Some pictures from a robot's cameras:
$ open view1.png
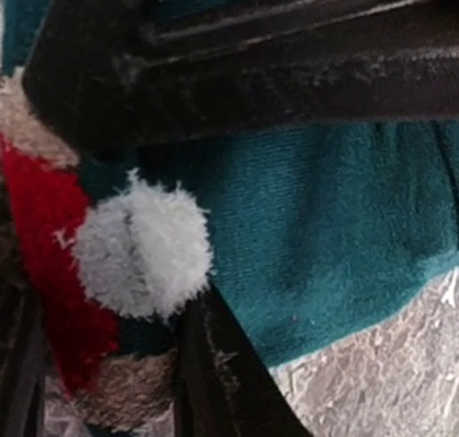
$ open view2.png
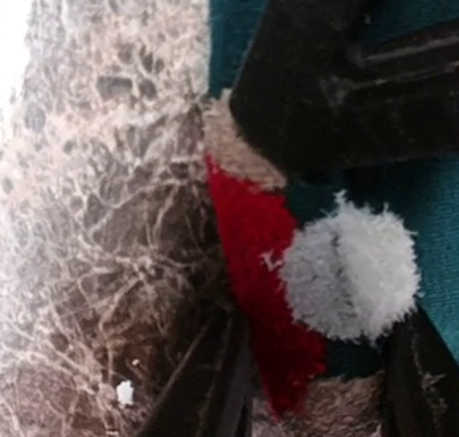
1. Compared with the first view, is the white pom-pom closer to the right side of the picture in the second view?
yes
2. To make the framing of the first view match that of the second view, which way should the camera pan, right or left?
left
